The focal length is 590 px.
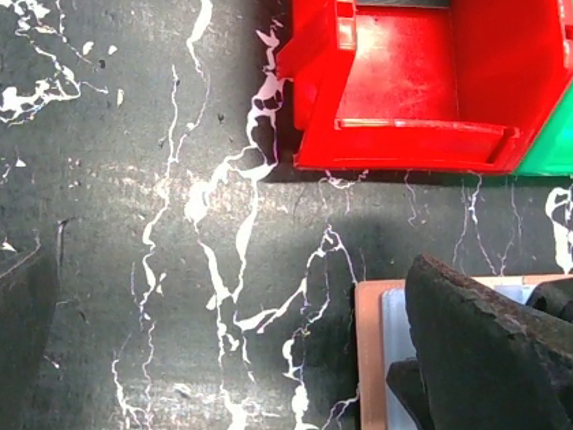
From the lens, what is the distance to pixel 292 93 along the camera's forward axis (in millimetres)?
306

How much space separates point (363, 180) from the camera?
1.050 feet

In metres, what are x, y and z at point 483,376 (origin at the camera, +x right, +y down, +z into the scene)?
(0.034, 0.028, 0.107)

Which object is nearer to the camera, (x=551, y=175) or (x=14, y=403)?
(x=14, y=403)

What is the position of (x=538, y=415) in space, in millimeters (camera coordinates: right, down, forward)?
(36, 29, 88)

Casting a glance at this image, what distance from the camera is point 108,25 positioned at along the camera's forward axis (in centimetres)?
28.1

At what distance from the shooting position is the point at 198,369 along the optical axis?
28.1cm

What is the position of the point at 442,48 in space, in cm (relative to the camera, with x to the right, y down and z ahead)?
(8.9, -9.6, 34.3)

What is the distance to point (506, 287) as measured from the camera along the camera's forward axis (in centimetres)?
33.1

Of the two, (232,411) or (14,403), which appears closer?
(14,403)

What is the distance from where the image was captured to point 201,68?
0.295 meters

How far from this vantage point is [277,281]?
29.8 centimetres

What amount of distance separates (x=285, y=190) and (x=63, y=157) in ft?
0.364

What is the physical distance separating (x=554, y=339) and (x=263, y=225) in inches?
8.33

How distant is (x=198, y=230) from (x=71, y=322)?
0.073m

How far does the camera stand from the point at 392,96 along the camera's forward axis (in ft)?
1.079

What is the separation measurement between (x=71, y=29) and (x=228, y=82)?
0.081 meters

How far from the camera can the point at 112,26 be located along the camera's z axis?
28.1 cm

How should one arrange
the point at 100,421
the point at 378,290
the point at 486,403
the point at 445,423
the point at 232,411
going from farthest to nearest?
the point at 378,290 → the point at 232,411 → the point at 100,421 → the point at 445,423 → the point at 486,403

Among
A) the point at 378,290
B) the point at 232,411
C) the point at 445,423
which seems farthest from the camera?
the point at 378,290

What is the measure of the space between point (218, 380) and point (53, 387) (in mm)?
76

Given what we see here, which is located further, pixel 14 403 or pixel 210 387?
pixel 210 387

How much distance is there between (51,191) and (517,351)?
8.87 inches
